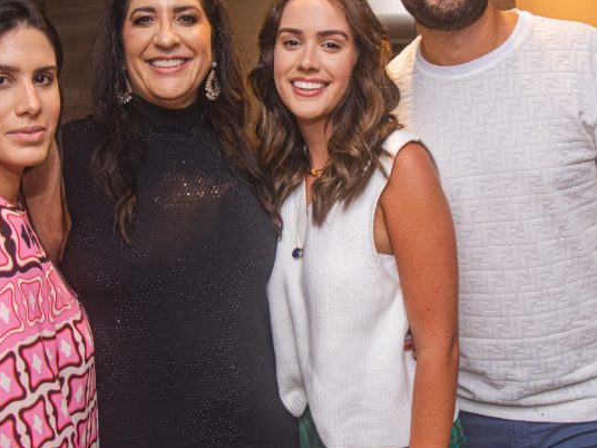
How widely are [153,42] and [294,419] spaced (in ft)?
2.37

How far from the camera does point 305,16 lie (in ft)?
4.78

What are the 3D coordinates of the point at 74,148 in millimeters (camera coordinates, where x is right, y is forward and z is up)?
(-411, 1527, 138)

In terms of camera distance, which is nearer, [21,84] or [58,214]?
[21,84]

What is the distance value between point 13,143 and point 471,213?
85 centimetres

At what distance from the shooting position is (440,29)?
162cm

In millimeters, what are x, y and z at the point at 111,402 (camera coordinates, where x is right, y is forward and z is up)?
(-317, 1439, -303)

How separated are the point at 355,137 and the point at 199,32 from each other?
0.35 metres

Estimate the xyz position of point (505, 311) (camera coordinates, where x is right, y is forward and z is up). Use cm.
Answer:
(39, 161, -17)

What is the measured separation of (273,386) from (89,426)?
0.36 m

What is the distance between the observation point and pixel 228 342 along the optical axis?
1467mm

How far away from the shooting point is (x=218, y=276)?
147 cm

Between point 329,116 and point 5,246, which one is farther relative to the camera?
point 329,116

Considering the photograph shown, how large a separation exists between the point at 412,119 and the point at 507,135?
19 cm

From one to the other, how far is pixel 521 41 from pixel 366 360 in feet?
2.31

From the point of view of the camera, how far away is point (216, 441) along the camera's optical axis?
1.46 meters

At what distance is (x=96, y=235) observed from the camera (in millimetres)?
1449

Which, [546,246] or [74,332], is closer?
[74,332]

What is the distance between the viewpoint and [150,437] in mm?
1439

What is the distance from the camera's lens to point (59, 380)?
114 centimetres

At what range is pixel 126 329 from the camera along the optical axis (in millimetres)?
1432
